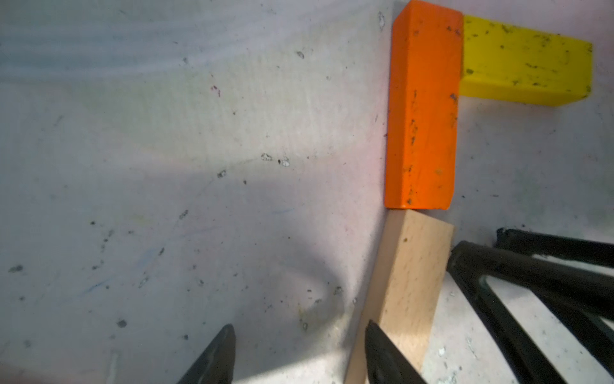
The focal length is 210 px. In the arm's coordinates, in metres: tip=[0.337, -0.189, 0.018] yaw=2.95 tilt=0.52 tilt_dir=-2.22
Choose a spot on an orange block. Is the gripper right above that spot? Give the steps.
Orange block: at (427, 28)
Going straight down, the gripper lands at: (298, 322)
Error right in the picture ≈ 0.055 m
Error up in the picture ≈ 0.123 m
Picture right, in the arm's axes = (cos(yaw), sin(yaw)) = (cos(2.95), sin(2.95)) = (-0.982, 0.190)
Picture up, in the arm's axes = (-sin(yaw), cos(yaw)) = (-0.190, -0.982)
Move = error right × picture right + error up × picture up = 0.055 × (-0.982, 0.190) + 0.123 × (-0.190, -0.982) = (-0.077, -0.110) m
New position = tip + move = (0.337, -0.189) + (-0.077, -0.110) = (0.260, -0.299) m
Length of the move = √((-0.077)² + (-0.110)²) = 0.134 m
Lined up (within 0.02 m)? 0.134 ≥ 0.02, so no
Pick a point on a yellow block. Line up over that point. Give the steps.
Yellow block: at (521, 64)
Going straight down, the gripper lands at: (298, 322)
Error right in the picture ≈ 0.110 m
Error up in the picture ≈ 0.115 m
Picture right, in the arm's axes = (cos(yaw), sin(yaw)) = (cos(2.95), sin(2.95)) = (-0.982, 0.190)
Picture up, in the arm's axes = (-sin(yaw), cos(yaw)) = (-0.190, -0.982)
Move = error right × picture right + error up × picture up = 0.110 × (-0.982, 0.190) + 0.115 × (-0.190, -0.982) = (-0.130, -0.092) m
New position = tip + move = (0.337, -0.189) + (-0.130, -0.092) = (0.207, -0.281) m
Length of the move = √((-0.130)² + (-0.092)²) = 0.159 m
Lined up already (within 0.02 m)? 0.159 ≥ 0.02, so no
